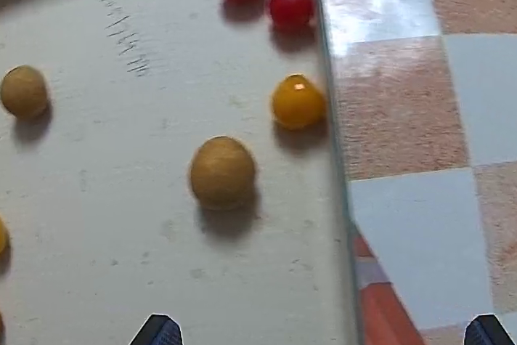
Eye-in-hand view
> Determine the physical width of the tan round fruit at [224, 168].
Approximately 0.025 meters
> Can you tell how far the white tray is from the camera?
Approximately 0.201 meters
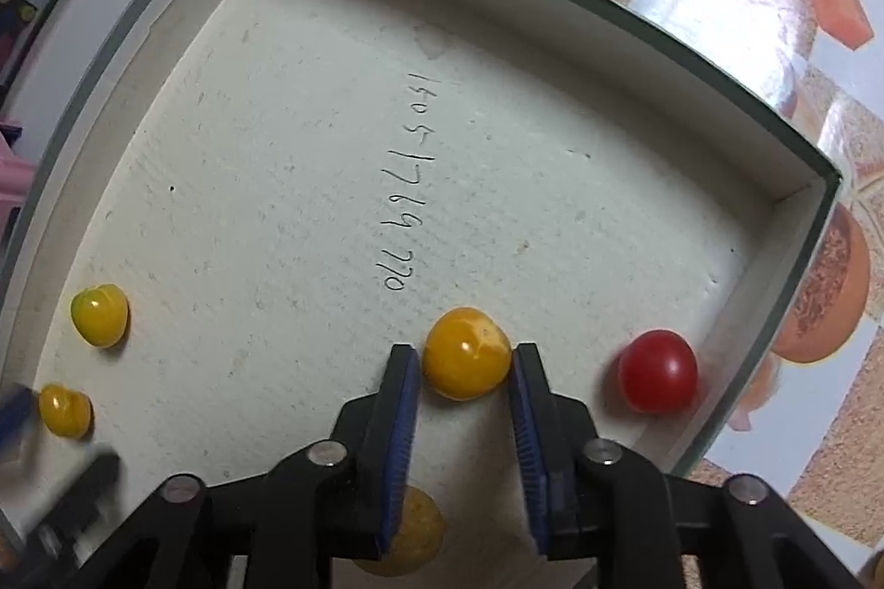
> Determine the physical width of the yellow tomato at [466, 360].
Approximately 0.021 meters
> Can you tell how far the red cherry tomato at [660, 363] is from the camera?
Approximately 0.110 meters
